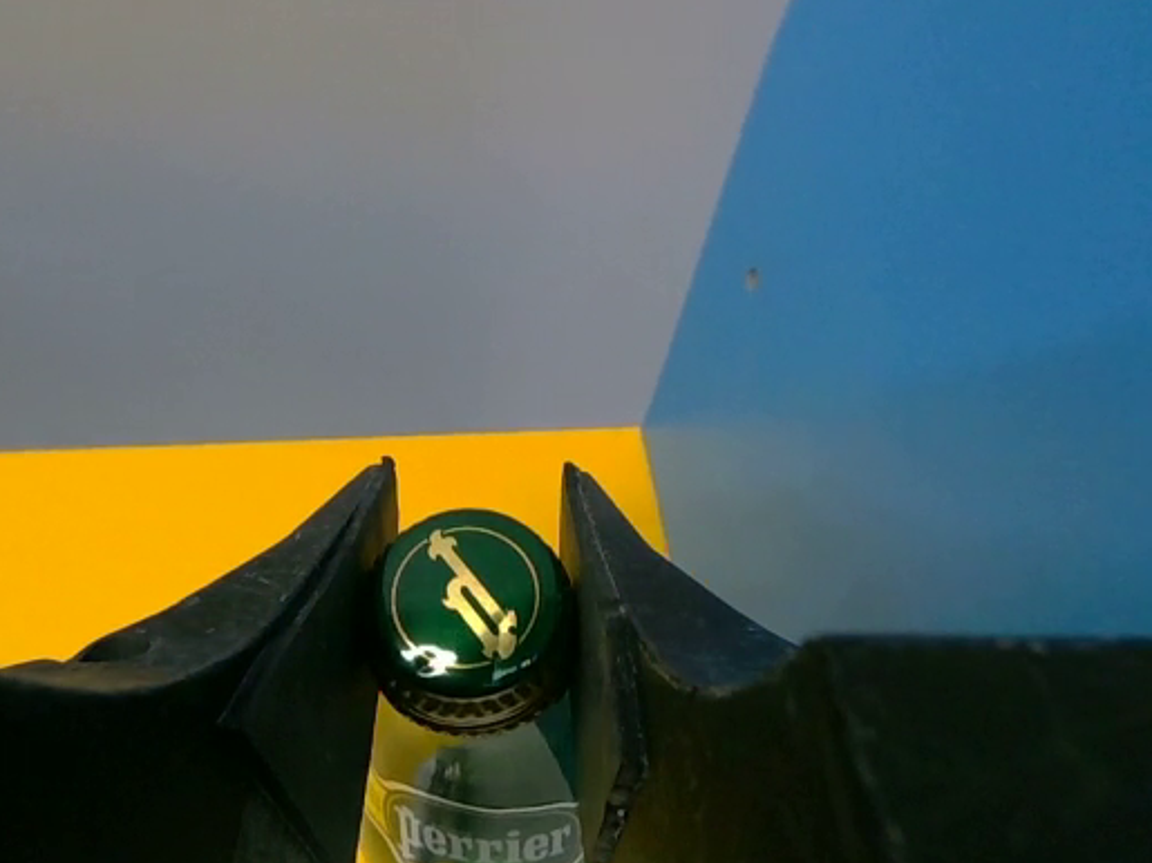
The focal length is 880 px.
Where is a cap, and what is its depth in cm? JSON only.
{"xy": [473, 589], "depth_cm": 11.1}
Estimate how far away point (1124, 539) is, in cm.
12.4
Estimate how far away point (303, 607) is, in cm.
8.8
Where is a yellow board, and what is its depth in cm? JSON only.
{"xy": [10, 560], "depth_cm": 30.0}
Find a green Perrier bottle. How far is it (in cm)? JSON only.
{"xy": [473, 812], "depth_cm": 13.8}
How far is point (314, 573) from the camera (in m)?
0.10
